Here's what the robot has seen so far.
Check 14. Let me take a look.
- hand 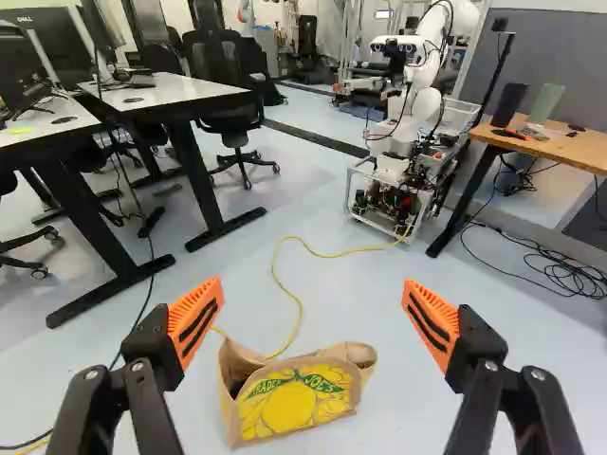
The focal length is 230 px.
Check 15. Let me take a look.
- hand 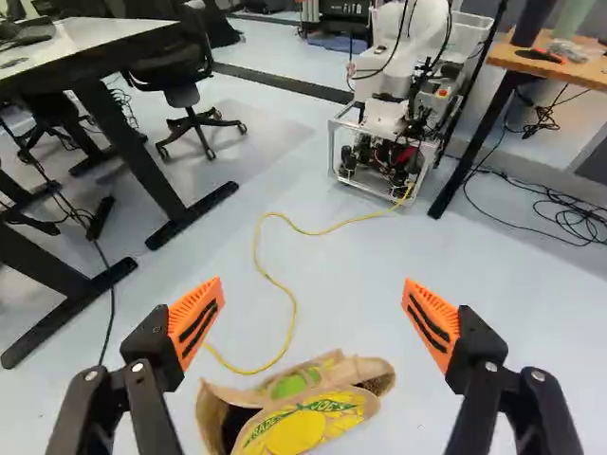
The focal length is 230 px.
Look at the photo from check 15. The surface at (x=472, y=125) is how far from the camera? It's roughly 1.26 meters from the lens.
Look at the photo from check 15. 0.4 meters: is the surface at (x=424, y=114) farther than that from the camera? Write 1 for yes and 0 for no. 1
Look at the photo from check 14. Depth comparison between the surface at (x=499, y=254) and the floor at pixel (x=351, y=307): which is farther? The surface at (x=499, y=254) is further.
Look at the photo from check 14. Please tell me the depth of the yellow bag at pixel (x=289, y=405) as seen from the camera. 0.71 meters, roughly.
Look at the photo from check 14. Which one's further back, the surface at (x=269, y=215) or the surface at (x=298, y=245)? The surface at (x=269, y=215) is deeper.
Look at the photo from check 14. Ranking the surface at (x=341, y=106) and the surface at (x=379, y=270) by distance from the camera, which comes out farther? Probably the surface at (x=341, y=106).
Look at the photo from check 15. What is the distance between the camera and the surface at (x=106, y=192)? The depth is 1.48 meters.
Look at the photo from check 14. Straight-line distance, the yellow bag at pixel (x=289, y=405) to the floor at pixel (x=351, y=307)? I get 0.51 meters.
